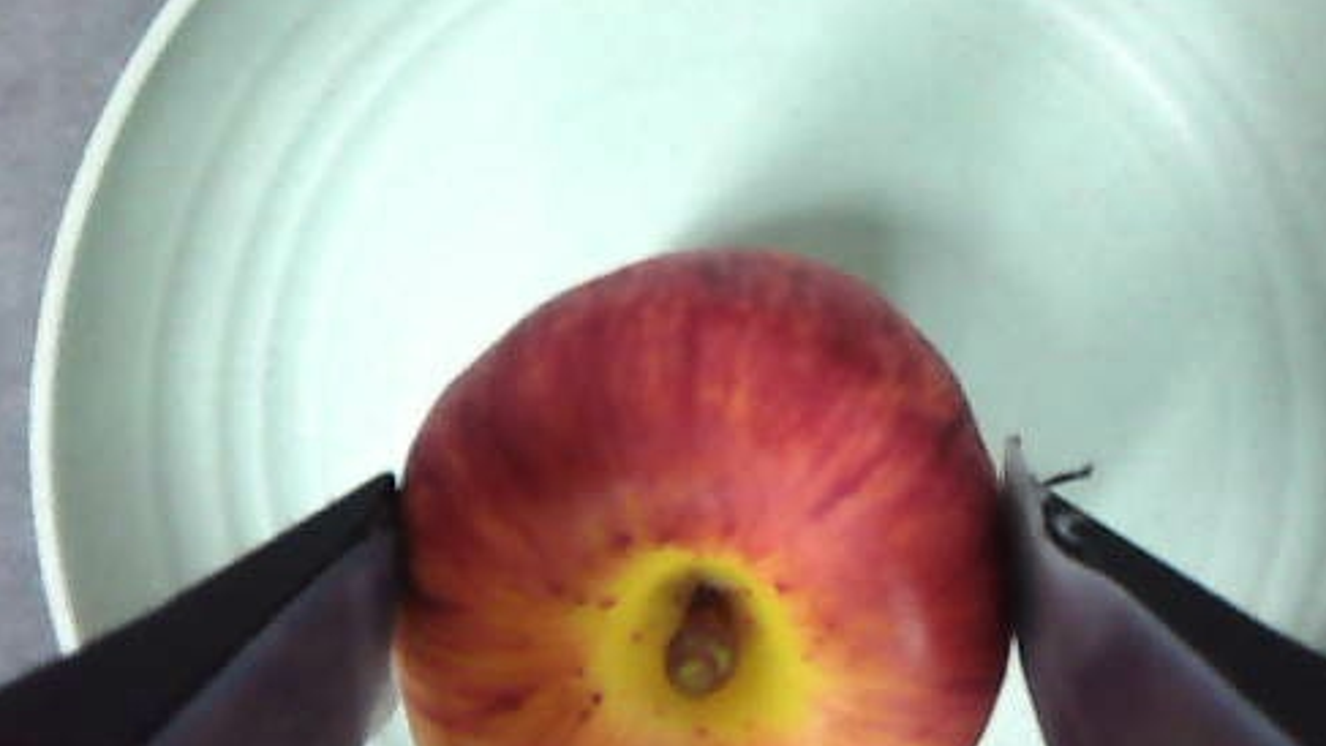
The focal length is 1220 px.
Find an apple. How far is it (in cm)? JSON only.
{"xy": [698, 562], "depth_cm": 11.5}
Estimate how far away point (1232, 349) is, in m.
0.181
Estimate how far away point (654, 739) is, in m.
0.115
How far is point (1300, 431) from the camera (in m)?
0.177
